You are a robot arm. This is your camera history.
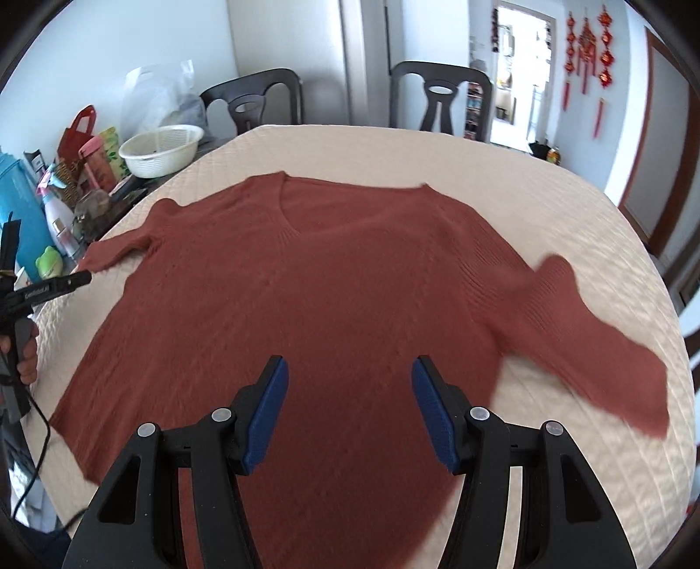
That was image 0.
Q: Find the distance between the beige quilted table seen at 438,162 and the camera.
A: About 36.4 cm
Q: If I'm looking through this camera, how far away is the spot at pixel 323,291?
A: About 19.4 cm
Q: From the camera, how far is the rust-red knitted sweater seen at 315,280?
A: About 20.3 cm
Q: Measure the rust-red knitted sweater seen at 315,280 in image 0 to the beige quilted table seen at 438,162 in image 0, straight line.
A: About 29.8 cm
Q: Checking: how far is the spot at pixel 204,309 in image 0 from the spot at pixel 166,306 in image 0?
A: About 4.5 cm
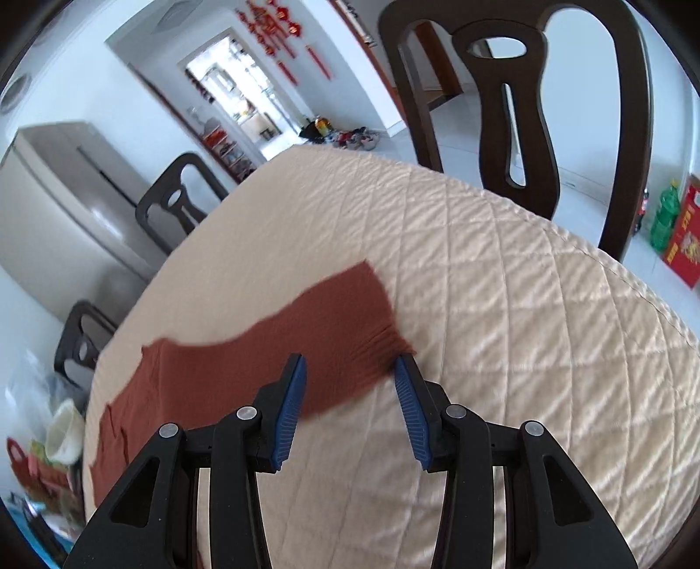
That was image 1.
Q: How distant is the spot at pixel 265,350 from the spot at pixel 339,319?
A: About 6.0 cm
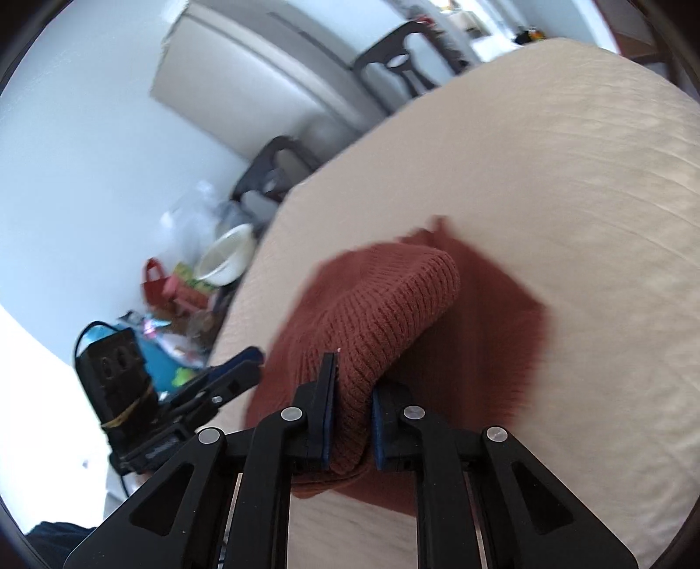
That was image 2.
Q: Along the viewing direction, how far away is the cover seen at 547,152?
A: About 16.0 cm
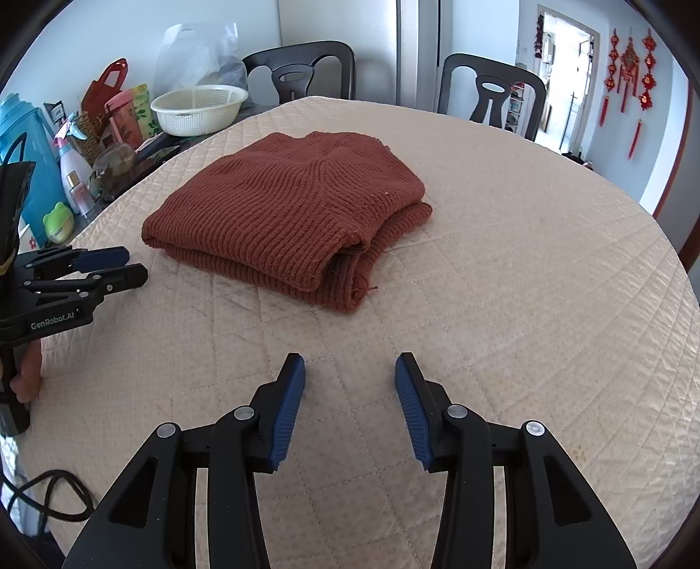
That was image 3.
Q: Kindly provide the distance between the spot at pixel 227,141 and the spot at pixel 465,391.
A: About 46.0 cm
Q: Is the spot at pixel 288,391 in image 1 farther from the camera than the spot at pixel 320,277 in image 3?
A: No
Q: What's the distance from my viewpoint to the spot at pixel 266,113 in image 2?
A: About 102.9 cm
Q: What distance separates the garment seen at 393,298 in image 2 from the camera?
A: About 10.4 cm
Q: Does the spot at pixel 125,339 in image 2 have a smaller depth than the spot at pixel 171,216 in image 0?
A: Yes
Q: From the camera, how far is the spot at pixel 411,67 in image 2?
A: About 75.4 cm
